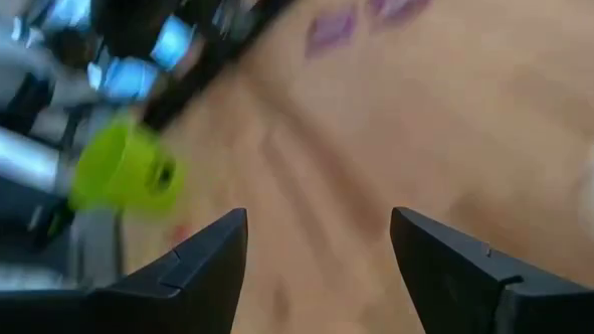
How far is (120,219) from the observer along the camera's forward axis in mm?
614

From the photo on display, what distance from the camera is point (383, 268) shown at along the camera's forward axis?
31.9 centimetres

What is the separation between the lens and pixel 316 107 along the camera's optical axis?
45.6 cm

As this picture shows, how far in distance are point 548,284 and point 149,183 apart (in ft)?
1.704

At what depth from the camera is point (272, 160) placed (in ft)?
1.508

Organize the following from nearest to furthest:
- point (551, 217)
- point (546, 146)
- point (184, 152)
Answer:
point (551, 217)
point (546, 146)
point (184, 152)

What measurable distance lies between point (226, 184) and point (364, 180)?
0.220 meters

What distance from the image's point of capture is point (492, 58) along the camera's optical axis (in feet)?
1.129

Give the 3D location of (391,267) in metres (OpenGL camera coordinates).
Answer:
(0.092, -0.097, -0.316)

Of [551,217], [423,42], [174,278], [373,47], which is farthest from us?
[373,47]

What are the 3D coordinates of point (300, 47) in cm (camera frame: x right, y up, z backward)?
(0.5, 19.5, -53.0)

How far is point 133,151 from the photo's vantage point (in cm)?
47.4

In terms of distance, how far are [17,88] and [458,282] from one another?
139.70 inches

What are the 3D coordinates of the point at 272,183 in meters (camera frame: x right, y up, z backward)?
(-0.033, -0.022, -0.442)

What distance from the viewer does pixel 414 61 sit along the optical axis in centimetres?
39.7

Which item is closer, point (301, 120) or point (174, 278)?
point (174, 278)

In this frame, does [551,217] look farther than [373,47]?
No

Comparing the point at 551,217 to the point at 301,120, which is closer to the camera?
the point at 551,217

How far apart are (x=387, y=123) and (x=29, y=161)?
3.162 m

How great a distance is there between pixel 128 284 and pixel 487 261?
7.2cm

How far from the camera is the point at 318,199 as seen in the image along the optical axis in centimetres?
39.2

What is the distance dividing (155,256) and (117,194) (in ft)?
0.377

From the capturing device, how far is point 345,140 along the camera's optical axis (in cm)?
40.6
